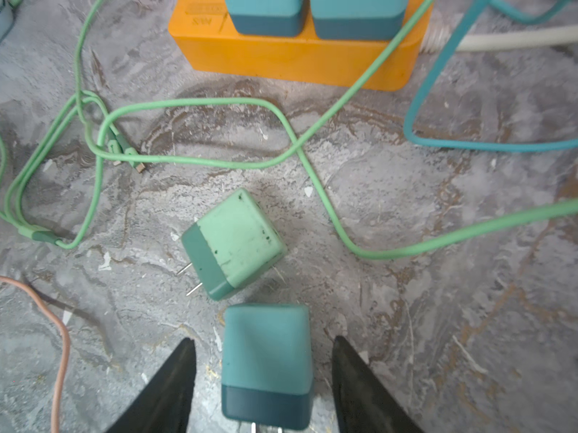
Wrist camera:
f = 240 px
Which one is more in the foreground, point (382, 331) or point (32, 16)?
point (382, 331)

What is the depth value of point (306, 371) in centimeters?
approximately 10.9 cm

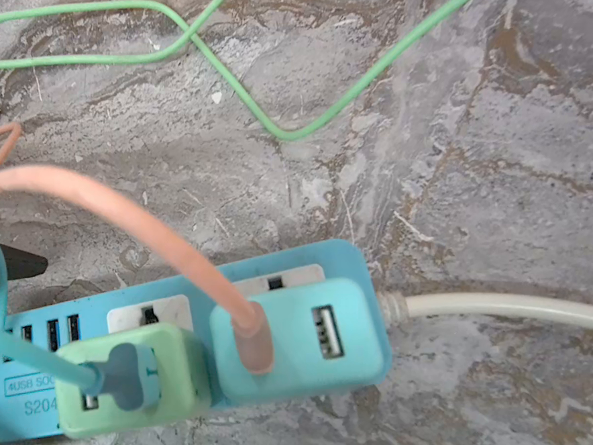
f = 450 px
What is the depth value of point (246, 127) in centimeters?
approximately 22.8 cm

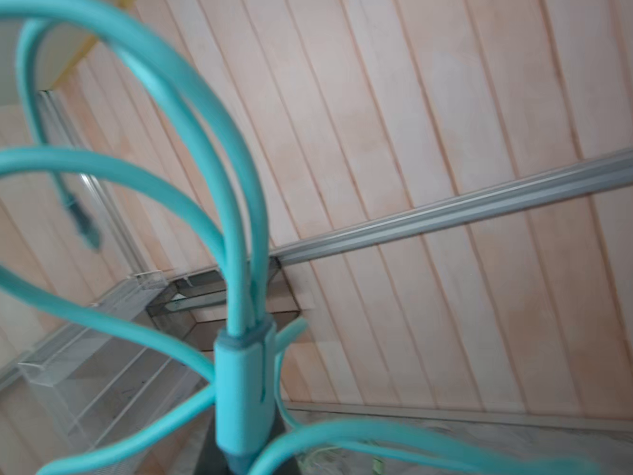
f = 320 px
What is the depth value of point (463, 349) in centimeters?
approximately 66.4 cm

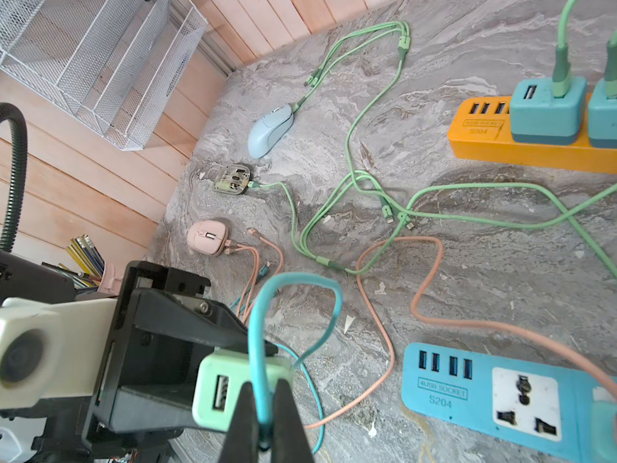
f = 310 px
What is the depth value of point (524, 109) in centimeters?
approximately 26.2 cm

